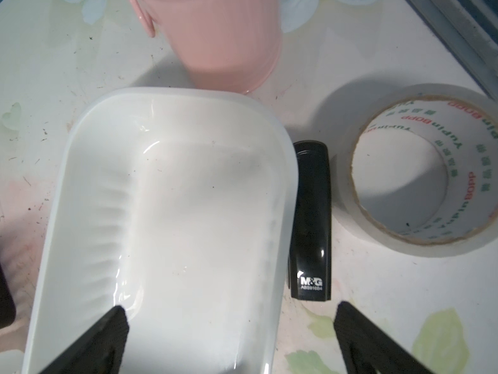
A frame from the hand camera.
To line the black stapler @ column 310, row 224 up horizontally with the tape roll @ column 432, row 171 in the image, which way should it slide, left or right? right
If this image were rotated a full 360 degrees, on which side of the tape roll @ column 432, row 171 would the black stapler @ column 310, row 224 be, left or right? left
